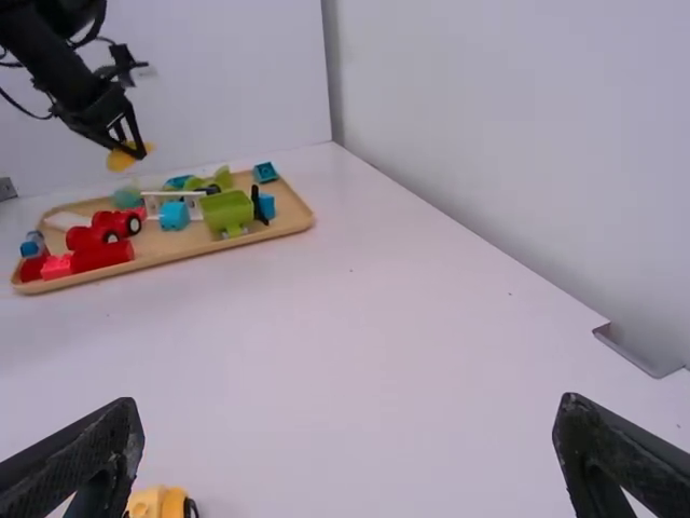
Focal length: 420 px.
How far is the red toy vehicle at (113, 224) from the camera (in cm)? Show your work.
Physical size ≈ 10.4 cm
Edges: (66, 236), (144, 217)
Size in pixels = √((144 − 66)² + (236 − 217)²) = 80 px
Distance = focal length × physical size ÷ size in pixels = 420 × 10.4 ÷ 80 = 54.6 cm
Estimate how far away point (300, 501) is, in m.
0.265
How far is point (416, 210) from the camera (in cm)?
62.3
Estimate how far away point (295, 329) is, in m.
0.408
